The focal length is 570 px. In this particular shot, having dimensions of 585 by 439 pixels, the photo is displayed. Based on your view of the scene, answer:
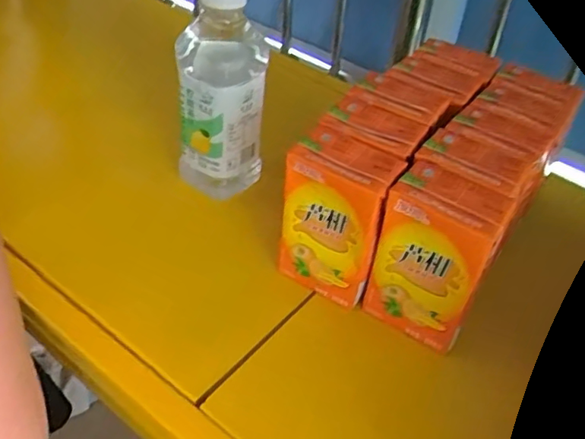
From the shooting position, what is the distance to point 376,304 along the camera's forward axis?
39.0cm

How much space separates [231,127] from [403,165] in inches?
5.76

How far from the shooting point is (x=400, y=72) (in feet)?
1.399

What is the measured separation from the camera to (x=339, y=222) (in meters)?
0.363

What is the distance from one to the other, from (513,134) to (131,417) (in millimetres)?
307

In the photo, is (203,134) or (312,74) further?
(312,74)

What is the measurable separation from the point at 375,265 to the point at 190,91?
0.623 ft

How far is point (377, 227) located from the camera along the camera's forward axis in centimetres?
35.1

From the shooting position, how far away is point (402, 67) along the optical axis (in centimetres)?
43.0

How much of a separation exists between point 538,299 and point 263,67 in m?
0.366

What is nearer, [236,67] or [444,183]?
[444,183]

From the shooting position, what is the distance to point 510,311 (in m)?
0.605

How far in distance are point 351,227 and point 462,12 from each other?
61.47 inches

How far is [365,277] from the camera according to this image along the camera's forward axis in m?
0.382

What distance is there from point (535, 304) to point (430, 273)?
303mm

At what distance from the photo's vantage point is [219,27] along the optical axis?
0.446 metres

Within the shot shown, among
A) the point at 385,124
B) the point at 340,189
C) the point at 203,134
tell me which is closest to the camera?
the point at 340,189

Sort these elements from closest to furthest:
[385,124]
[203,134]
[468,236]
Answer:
1. [468,236]
2. [385,124]
3. [203,134]

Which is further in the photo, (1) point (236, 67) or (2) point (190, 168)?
(2) point (190, 168)

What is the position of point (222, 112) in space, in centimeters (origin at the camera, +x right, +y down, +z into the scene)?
(-5.2, -7.9, 42.1)

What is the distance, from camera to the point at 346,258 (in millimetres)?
377

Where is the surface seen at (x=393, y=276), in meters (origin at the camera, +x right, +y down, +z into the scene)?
(0.064, 0.036, 0.364)

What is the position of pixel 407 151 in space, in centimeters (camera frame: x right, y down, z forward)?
(7.3, -4.3, 36.2)
